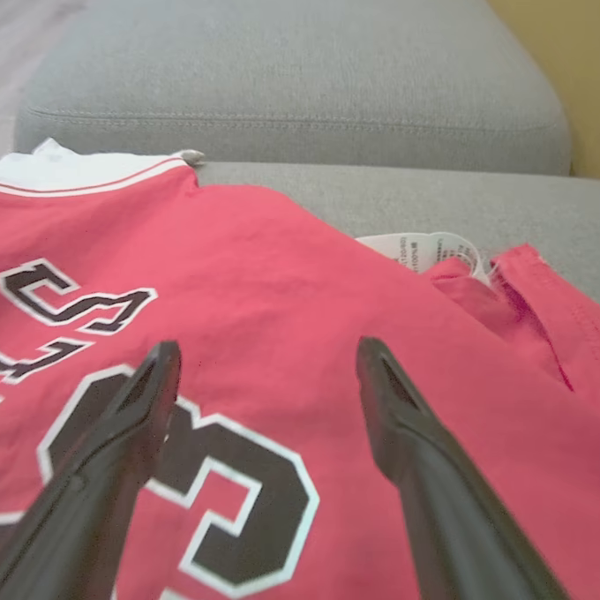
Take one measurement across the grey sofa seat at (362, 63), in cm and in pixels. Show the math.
Real span ≈ 50.1 cm
Opposite edges: (52, 51), (539, 71)
Span in the image = √((539 - 52)² + (71 - 51)²) = 487 px
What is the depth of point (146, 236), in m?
0.20
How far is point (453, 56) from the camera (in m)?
0.42
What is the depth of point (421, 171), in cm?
28.6
